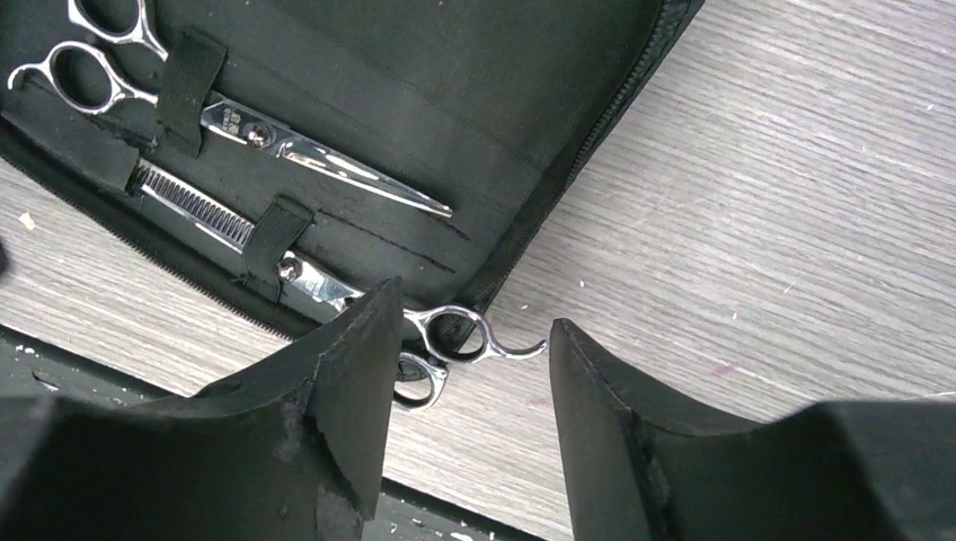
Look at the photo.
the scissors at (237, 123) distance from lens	16.8 cm
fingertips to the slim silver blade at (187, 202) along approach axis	5.6 cm
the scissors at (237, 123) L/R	left
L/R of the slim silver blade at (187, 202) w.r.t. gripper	left
